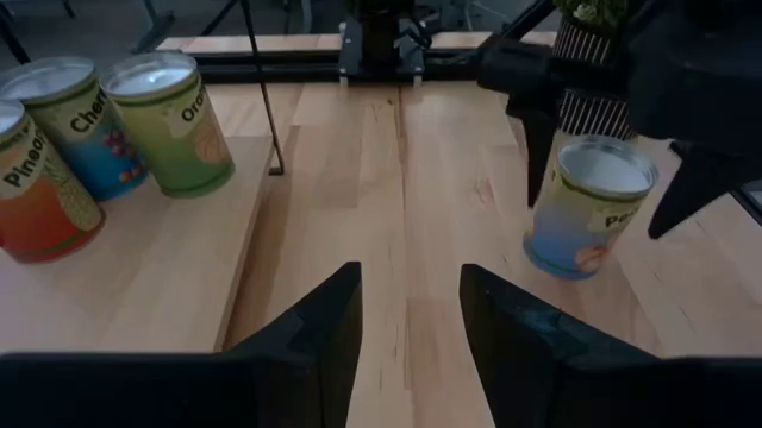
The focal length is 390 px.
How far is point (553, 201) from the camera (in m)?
0.289
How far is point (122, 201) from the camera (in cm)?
32.8
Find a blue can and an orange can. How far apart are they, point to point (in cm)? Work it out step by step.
Blue can: pixel (604, 176), depth ≈ 26.8 cm
Orange can: pixel (51, 214), depth ≈ 27.0 cm
Offset in the image plane ≈ 39.0 cm
Depth offset = 27.0 - 26.8 = 0.2 cm
Total distance = sqrt(offset in the image plane^2 + depth offset^2) = sqrt(39.0^2 + 0.2^2) = 39.0 cm
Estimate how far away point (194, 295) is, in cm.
25.9
